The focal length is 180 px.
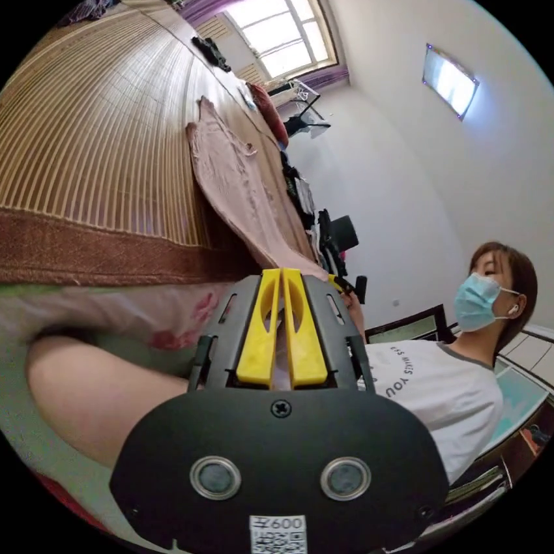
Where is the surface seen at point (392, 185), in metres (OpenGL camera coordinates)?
(2.399, 1.894, -3.077)

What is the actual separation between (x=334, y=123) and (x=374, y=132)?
1.025 metres

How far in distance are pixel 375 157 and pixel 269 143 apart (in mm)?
3263

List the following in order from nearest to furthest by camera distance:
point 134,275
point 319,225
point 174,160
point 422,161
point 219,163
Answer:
1. point 134,275
2. point 174,160
3. point 219,163
4. point 319,225
5. point 422,161

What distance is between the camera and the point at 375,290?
11.233 feet

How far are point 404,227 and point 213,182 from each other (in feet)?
12.571

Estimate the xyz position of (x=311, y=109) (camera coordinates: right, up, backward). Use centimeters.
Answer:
(70.4, 350.7, -283.8)

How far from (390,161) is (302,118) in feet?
6.758

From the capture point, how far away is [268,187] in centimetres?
95.2

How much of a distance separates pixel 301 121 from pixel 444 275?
13.670 feet

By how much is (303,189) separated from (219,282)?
1348mm

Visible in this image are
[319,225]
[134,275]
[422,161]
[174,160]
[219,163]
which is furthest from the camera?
[422,161]

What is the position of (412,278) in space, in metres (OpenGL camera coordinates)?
(2.683, -0.053, -3.051)

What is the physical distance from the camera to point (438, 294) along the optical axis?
2780 millimetres

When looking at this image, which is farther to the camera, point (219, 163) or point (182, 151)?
point (219, 163)

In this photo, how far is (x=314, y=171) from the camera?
12.297ft

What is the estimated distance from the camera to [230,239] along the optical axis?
493 millimetres

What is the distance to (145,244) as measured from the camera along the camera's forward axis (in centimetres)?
26.3

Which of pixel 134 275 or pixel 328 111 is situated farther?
pixel 328 111

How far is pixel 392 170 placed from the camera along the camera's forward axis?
3019 millimetres

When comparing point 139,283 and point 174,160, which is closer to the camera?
point 139,283

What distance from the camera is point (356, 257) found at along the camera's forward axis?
3.554m

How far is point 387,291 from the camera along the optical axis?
3.308 m
